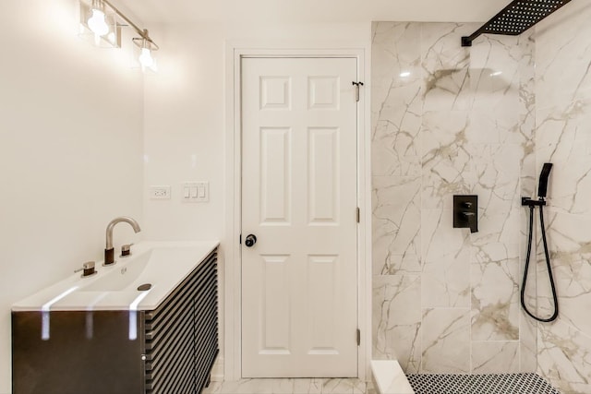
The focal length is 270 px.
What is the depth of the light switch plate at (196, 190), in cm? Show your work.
Edge pixels: (181, 192), (208, 192)
True span: about 18.5 cm
Span in the image = 208 - 181 = 27 px
Distance = focal length * true span / span in the image = 270 * 18.5 / 27 = 185.0 cm
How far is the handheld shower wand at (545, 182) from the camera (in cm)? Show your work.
Edge pixels: (547, 162), (540, 198)
True span: about 22.1 cm
Span in the image = sqrt((547 - 540)^2 + (198 - 162)^2) = 37 px
Distance = focal length * true span / span in the image = 270 * 22.1 / 37 = 161.3 cm
